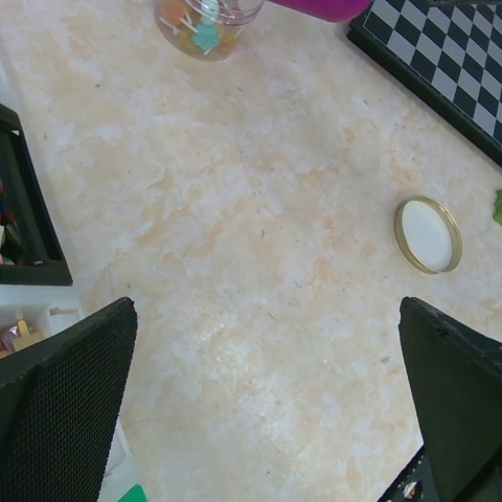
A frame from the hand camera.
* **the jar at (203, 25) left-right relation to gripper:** left
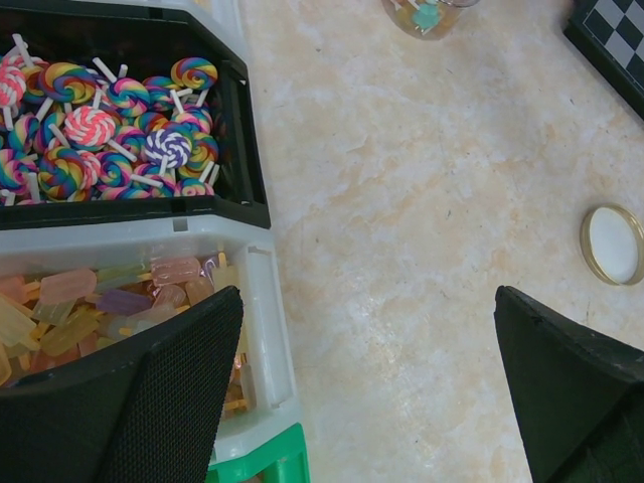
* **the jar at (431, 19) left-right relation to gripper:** right
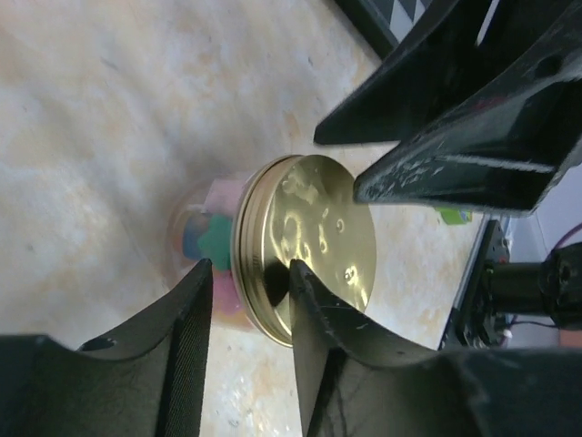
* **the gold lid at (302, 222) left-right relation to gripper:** right
